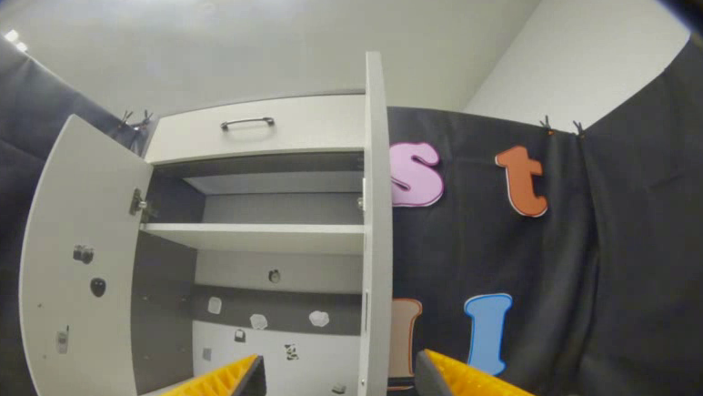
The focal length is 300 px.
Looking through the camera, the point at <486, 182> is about 833 mm away.
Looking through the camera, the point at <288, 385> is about 586 mm away.
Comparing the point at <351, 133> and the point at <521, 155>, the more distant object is the point at <521, 155>.
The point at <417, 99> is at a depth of 2032 mm.
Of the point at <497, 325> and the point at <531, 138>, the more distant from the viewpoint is the point at <531, 138>.
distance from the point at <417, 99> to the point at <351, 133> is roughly 1729 mm
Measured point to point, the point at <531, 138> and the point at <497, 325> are 740 mm apart.
